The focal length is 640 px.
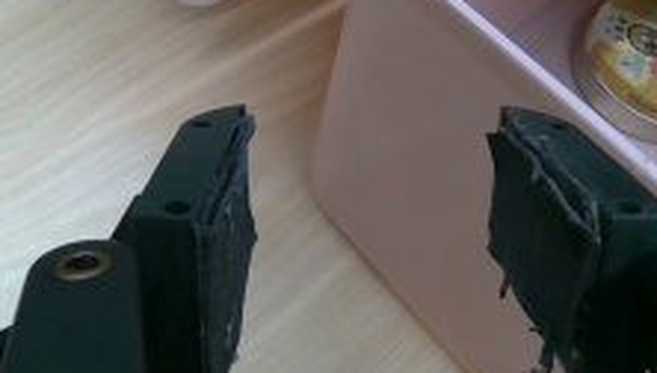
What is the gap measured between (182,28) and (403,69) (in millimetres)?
150

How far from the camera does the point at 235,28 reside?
0.906 feet

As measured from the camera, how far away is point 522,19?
294 millimetres

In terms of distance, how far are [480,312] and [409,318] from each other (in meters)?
0.04

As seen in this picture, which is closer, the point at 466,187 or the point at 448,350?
the point at 466,187

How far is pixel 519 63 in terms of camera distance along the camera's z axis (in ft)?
0.39

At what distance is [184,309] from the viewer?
78 millimetres

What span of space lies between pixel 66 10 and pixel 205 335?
9.06 inches

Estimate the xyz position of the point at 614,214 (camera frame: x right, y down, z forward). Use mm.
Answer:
(32, 3, 74)

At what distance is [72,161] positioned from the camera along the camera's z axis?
9.21 inches

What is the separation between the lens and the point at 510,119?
3.77 inches

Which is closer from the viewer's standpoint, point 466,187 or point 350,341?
point 466,187

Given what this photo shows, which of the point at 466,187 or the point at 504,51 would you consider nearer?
the point at 504,51

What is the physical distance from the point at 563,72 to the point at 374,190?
0.461 feet

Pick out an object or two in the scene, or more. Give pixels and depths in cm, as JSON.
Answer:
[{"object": "box wall", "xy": [418, 113], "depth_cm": 15.7}]

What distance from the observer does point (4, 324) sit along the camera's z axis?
8.06 inches

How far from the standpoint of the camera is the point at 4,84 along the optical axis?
24.5 cm

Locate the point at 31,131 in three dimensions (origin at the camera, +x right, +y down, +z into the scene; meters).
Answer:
(-0.111, -0.021, 0.237)
